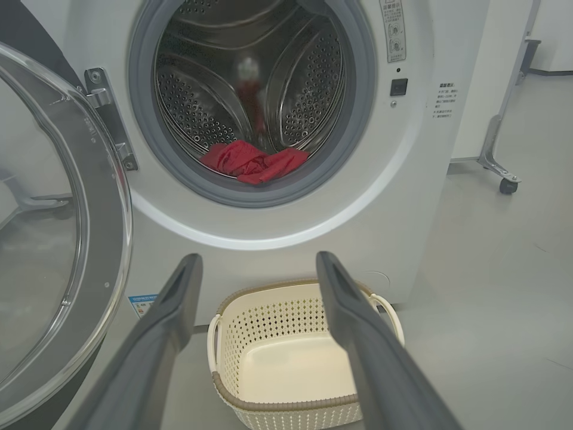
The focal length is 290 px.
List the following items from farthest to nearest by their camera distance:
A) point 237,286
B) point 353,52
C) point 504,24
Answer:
point 504,24, point 237,286, point 353,52

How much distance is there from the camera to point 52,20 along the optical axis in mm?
299

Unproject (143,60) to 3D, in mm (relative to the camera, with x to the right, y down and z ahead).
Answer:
(-181, -198, 358)

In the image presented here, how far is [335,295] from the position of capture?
0.275ft

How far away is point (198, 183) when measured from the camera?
461 mm

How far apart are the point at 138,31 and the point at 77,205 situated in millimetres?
225

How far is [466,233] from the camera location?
0.974 meters

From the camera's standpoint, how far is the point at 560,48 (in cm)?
254.0

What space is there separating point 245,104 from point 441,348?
0.688 meters

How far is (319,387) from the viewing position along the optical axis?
0.496 metres

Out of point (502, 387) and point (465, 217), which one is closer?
point (502, 387)

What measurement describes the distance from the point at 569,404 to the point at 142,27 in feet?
3.099

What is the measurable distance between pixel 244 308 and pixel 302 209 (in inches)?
8.89

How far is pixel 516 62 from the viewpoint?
993 mm

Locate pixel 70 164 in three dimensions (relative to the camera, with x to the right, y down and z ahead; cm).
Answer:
(-21.8, -5.2, 27.2)

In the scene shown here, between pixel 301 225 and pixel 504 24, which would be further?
pixel 504 24

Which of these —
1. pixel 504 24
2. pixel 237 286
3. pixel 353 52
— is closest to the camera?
pixel 353 52

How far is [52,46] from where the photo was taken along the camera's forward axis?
0.882 feet

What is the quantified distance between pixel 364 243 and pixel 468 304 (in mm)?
381

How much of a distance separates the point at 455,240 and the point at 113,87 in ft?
3.198

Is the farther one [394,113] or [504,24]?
[504,24]

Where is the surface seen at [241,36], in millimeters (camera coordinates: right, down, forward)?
(-95, -379, 618)

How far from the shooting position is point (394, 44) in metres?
0.386
